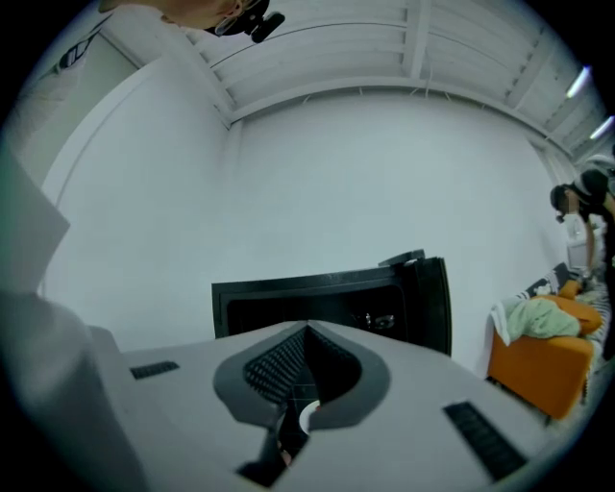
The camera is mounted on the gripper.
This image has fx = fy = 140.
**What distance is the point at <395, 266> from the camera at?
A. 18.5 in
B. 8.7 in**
B.

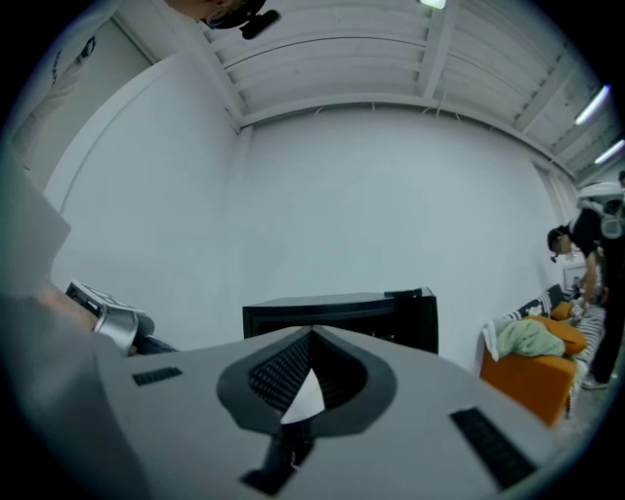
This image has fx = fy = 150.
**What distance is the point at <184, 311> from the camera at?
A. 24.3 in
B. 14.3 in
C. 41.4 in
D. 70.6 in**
A.

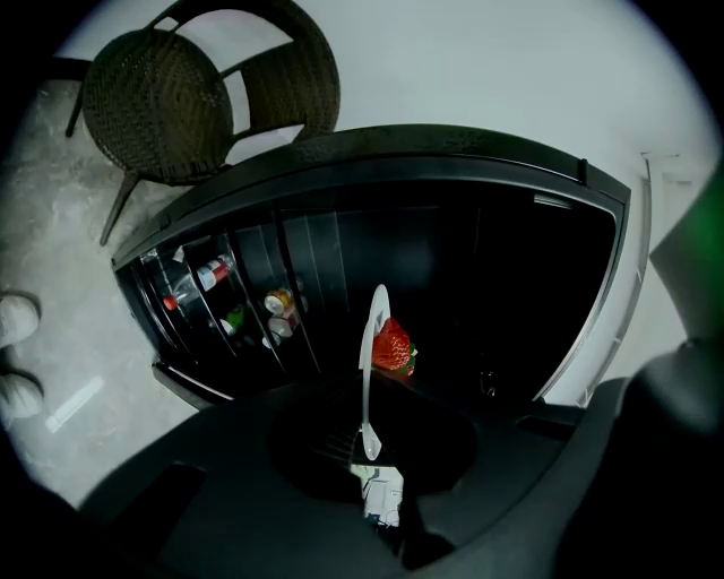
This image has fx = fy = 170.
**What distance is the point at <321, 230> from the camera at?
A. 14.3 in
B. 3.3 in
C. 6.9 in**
A.

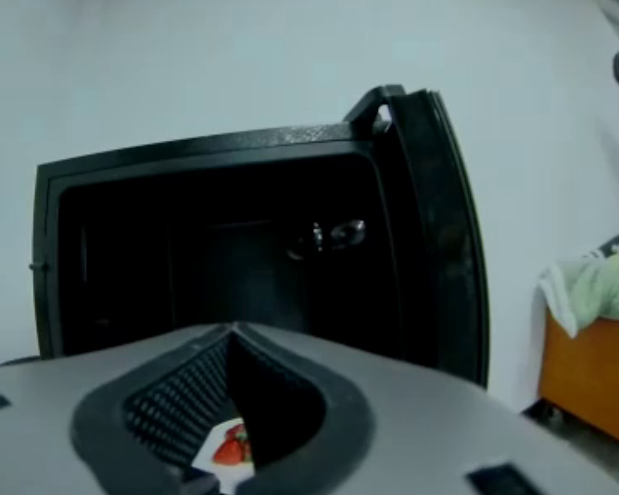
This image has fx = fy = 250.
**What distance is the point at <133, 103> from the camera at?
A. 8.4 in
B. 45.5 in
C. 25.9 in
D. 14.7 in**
C.

